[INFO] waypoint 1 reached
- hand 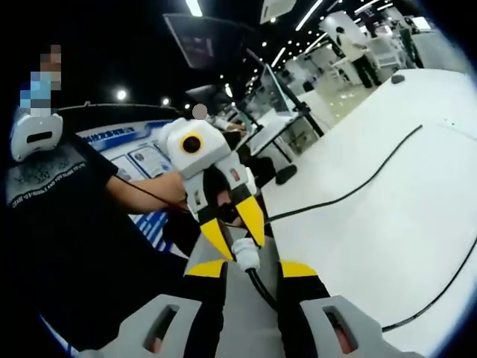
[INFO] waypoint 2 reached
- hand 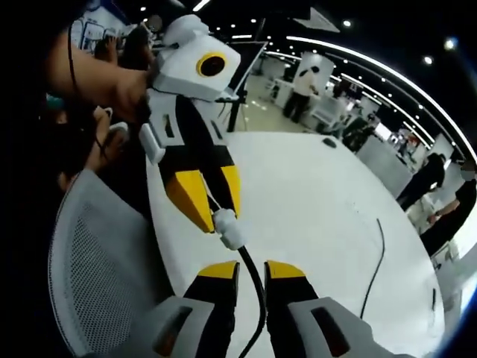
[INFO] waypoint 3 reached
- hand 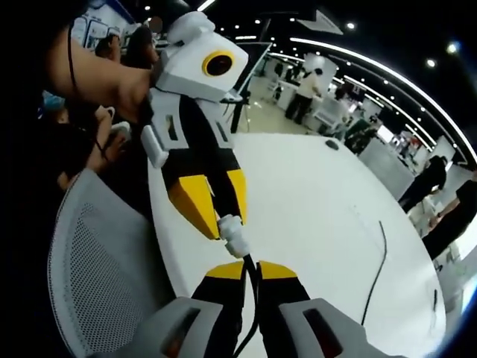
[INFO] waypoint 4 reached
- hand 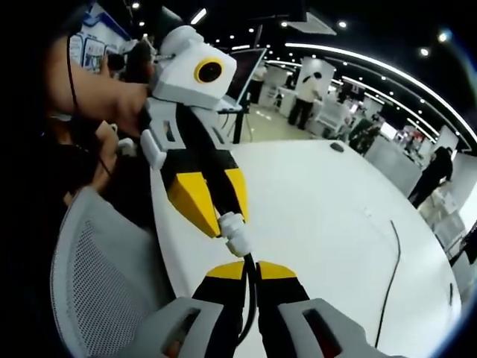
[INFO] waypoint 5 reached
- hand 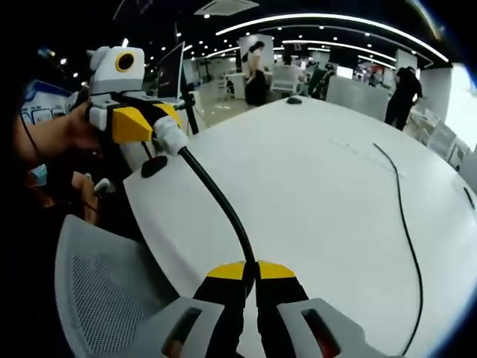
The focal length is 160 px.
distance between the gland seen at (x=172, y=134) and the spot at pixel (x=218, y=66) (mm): 6122
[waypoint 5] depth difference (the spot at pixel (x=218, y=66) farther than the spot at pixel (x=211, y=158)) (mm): 3987
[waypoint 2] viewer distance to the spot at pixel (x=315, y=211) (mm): 422
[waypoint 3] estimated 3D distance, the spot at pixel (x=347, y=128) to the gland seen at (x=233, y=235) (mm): 3033
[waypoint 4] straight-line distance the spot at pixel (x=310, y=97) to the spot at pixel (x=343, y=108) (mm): 895
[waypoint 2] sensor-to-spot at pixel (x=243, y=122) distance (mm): 2615
